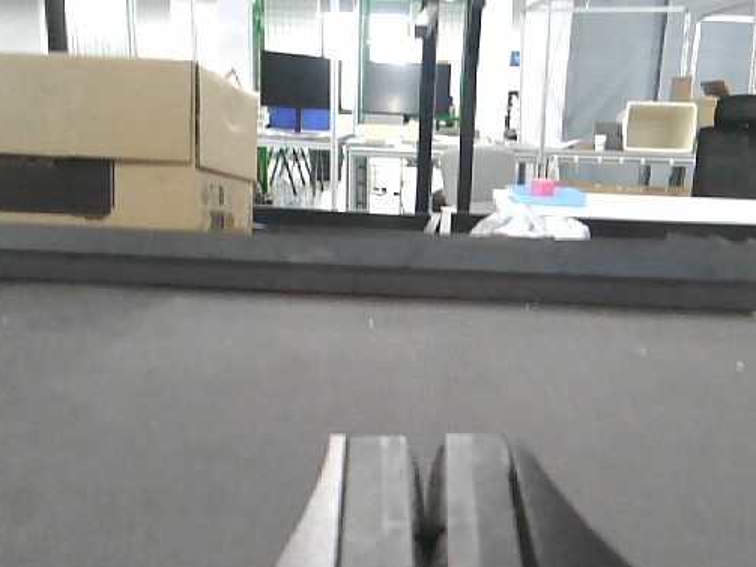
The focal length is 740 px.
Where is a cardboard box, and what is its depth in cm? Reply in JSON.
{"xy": [155, 136], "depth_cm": 94.4}
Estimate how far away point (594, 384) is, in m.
0.680
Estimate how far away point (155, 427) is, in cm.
58.6
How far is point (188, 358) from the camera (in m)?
0.740
